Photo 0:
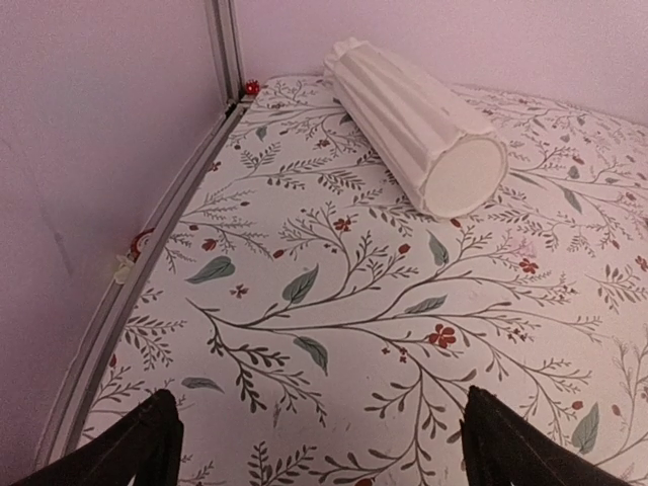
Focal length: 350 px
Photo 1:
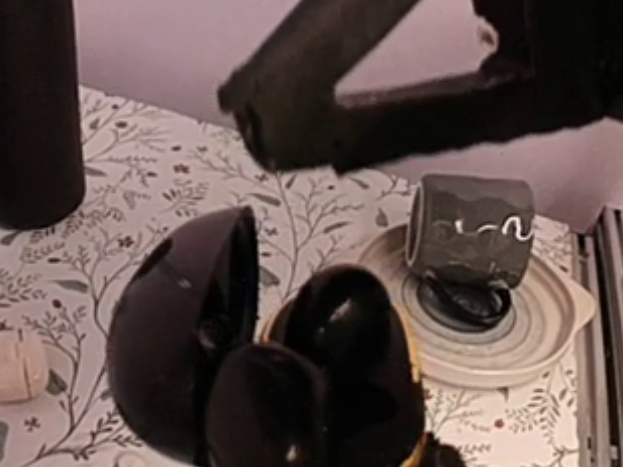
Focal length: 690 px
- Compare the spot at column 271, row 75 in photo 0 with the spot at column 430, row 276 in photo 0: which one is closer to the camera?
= spot at column 430, row 276 in photo 0
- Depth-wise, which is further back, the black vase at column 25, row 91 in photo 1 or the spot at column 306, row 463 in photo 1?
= black vase at column 25, row 91 in photo 1
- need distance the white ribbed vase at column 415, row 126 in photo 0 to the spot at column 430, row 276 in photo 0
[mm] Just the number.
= 99
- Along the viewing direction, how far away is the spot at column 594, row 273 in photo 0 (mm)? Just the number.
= 204
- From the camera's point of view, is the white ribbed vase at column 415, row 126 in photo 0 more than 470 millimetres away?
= Nope
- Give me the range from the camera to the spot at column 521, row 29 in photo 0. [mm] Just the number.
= 363
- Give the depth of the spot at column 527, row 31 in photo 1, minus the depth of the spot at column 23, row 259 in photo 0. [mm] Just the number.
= -52
